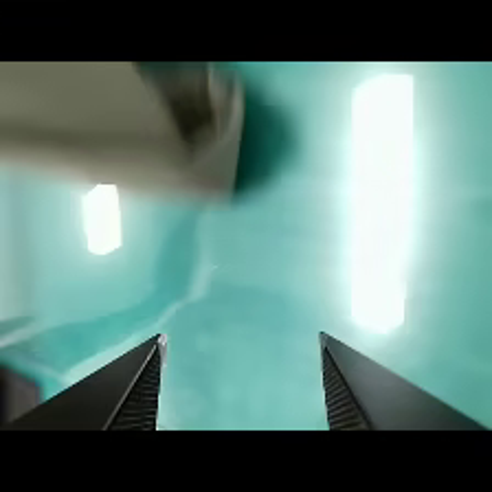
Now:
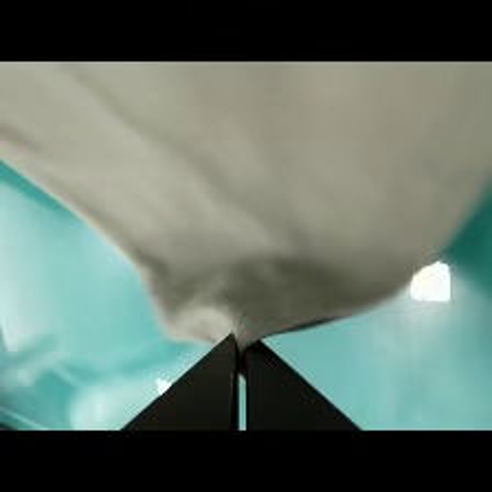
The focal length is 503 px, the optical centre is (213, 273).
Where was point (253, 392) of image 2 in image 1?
on the gripper
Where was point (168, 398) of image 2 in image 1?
on the gripper
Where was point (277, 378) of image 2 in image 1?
on the gripper
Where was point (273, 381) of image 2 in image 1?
on the gripper
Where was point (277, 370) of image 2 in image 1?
on the gripper
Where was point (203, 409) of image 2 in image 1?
on the gripper
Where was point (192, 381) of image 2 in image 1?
on the gripper
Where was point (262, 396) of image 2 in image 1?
on the gripper
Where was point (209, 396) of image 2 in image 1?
on the gripper
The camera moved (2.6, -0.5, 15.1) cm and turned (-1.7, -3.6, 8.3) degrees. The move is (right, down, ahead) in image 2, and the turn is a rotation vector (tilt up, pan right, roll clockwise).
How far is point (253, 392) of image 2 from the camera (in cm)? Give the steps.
In image 1: it moves with the camera, so can't triangulate
Depth ≈ 12.9 cm
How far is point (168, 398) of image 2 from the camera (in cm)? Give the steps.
In image 1: it moves with the camera, so can't triangulate
Depth ≈ 11.8 cm
